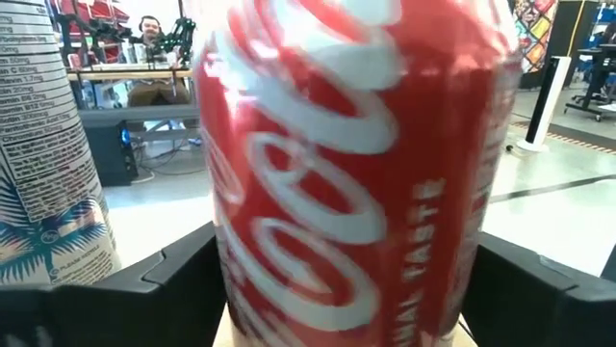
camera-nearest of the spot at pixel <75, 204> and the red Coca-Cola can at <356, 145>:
The red Coca-Cola can at <356, 145>
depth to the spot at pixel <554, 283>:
6.3 centimeters
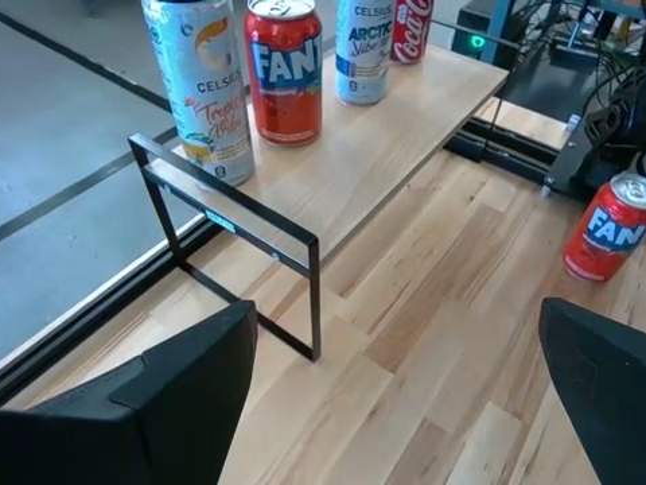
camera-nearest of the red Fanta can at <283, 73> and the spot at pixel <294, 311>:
The red Fanta can at <283, 73>
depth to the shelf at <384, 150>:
43.0 centimeters
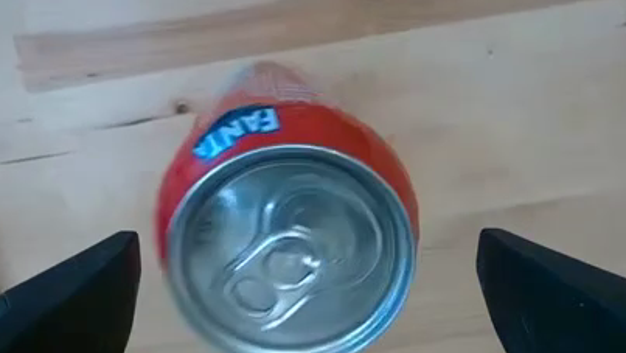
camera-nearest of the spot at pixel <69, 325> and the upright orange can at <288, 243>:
The spot at pixel <69, 325>
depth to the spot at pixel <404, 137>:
23.2 centimeters
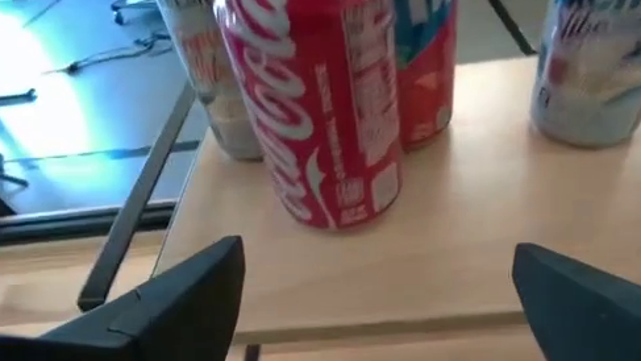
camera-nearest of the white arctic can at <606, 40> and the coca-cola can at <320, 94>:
The coca-cola can
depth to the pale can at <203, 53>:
21.5 centimeters
